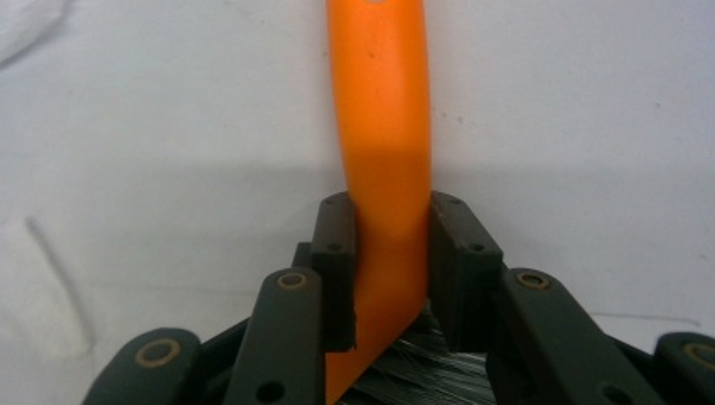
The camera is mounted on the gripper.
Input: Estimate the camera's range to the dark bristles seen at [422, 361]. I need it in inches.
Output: 3.7in
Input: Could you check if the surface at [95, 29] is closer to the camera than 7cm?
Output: nope
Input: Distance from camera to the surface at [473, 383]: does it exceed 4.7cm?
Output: yep
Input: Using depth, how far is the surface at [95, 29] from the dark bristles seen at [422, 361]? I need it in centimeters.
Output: 13.3cm
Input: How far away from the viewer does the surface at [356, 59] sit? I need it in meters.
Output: 0.079m
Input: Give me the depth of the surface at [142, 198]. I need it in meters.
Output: 0.112m
